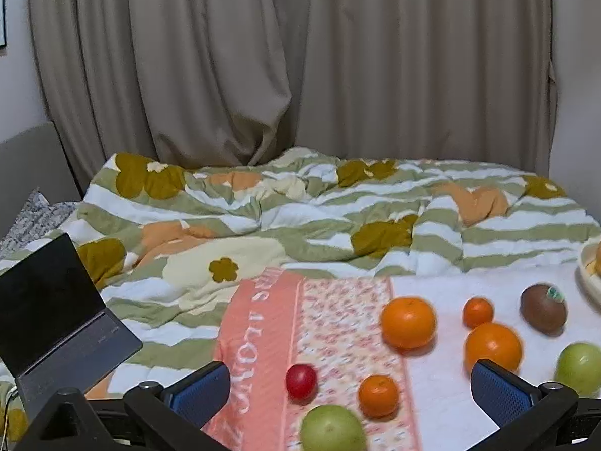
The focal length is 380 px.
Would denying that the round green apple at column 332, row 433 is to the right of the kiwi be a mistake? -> no
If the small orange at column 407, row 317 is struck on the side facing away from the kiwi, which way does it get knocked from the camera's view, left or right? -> right
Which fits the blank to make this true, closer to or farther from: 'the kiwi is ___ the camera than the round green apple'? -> farther from
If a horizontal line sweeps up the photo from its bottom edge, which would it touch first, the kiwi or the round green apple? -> the round green apple
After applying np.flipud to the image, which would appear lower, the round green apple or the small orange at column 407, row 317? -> the small orange
